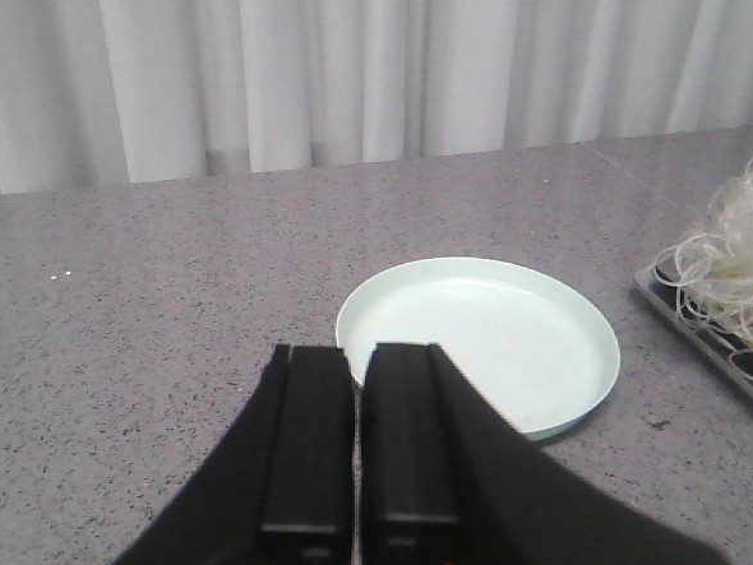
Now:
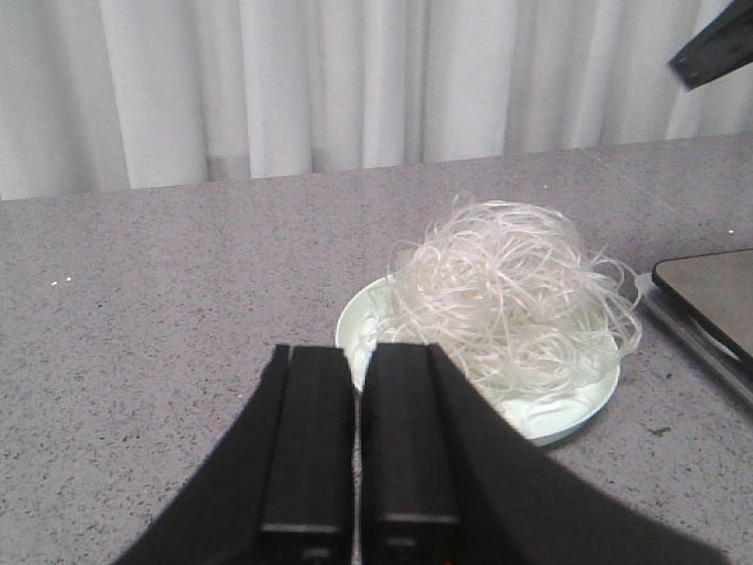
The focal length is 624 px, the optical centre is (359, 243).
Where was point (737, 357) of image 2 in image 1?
[736, 350]
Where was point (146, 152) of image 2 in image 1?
[145, 146]
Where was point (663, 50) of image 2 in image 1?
[663, 47]
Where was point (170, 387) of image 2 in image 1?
[170, 380]
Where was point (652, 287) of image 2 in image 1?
[653, 281]
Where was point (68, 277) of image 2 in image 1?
[67, 271]
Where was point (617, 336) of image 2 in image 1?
[616, 329]
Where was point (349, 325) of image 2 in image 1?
[349, 319]
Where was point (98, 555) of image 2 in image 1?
[99, 548]
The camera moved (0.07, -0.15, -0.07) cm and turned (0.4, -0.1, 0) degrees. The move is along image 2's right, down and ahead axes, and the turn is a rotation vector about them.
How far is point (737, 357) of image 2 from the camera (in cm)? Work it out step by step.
In image 1: (736, 350)
Lens distortion: small
Corrected for the turn = (736, 350) rotated by (-0.4, 0.1, 0) degrees = (738, 355)
Disparity in y = 355 - 357 = -2 px, too small to triangulate
Estimated depth ≈ 38.0 cm
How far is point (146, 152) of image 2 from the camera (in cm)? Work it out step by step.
In image 1: (145, 146)
Lens distortion: small
Corrected for the turn = (145, 146) rotated by (-0.4, 0.1, 0) degrees = (146, 151)
Disparity in y = 151 - 152 = -1 px, too small to triangulate
Estimated depth ≈ 67.0 cm
